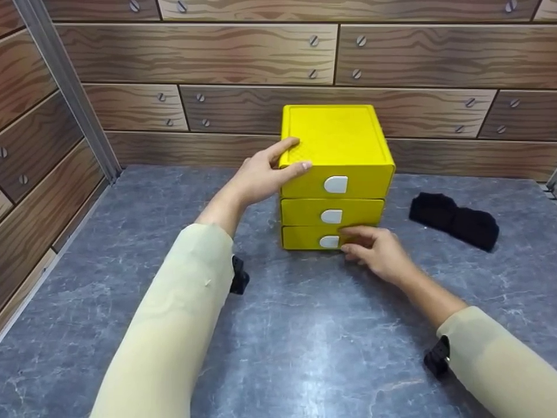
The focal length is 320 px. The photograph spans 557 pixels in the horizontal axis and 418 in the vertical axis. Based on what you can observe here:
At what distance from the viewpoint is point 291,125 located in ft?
1.932

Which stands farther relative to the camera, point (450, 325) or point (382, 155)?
point (382, 155)

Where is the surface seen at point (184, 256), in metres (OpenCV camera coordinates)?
(-0.108, 0.054, 0.366)

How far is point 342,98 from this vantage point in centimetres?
70.5

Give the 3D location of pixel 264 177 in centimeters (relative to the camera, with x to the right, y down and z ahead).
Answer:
(-2.1, -4.7, 46.7)

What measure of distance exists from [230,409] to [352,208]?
36.9 cm

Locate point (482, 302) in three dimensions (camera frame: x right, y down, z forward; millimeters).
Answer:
(372, 171, 568)

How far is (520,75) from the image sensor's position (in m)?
0.629

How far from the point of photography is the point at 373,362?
50.2 cm

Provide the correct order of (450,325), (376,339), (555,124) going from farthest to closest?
1. (555,124)
2. (376,339)
3. (450,325)

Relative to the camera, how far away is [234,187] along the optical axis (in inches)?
17.81

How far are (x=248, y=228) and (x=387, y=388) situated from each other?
0.398 metres

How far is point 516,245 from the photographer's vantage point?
0.653 m

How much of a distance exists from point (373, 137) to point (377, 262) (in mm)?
217

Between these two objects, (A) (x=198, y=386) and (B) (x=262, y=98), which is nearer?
(A) (x=198, y=386)

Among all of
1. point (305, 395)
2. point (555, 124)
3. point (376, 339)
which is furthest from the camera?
point (555, 124)

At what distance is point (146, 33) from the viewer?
64.3 centimetres

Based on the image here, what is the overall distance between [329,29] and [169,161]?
0.529m

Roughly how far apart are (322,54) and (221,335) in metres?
0.575

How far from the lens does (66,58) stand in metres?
0.693

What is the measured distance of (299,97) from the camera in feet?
2.343

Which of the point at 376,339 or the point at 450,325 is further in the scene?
the point at 376,339

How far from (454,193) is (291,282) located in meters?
0.475
